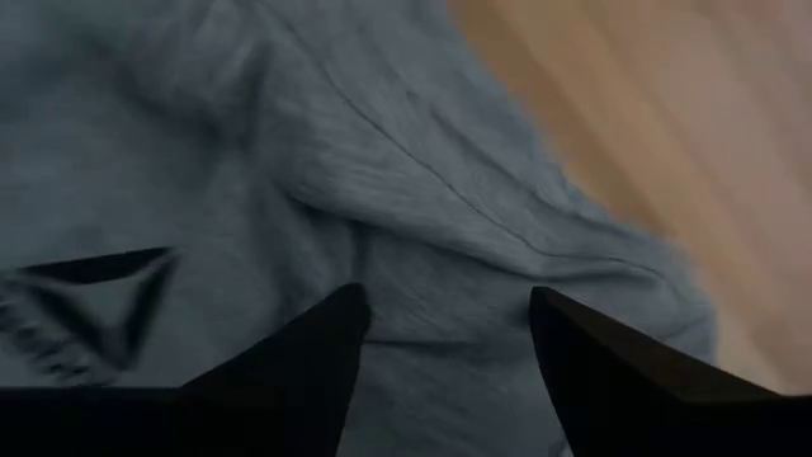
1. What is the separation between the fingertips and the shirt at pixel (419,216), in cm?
2.4 centimetres.
